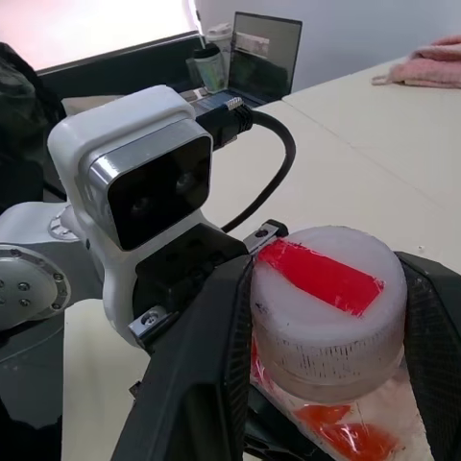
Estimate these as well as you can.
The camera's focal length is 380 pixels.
- To pick up the red-and-white cap at pixel (327, 303), how wide is it across?
- 3.4 cm.
- Along the viewing direction, how far away is the red-and-white cap at pixel (327, 303)?
- 8.3 cm.
